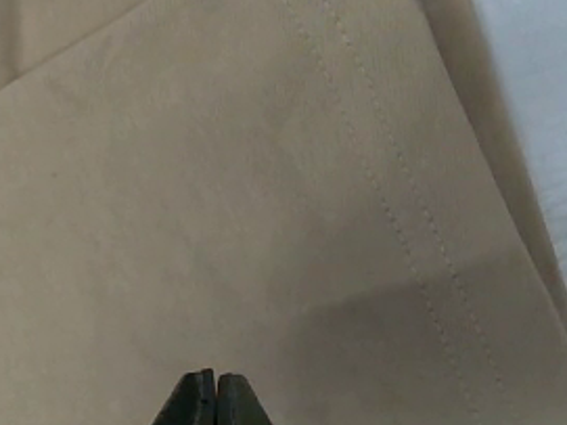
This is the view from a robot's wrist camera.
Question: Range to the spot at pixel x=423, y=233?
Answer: Around 17.5 centimeters.

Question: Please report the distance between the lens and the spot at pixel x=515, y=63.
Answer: Around 16.6 centimeters.

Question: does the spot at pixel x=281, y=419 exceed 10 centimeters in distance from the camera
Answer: Yes.

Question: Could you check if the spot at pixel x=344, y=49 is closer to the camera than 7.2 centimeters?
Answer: No.

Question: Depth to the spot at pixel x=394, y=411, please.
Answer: Around 18.5 centimeters.

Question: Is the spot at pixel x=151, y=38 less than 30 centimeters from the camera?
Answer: Yes.

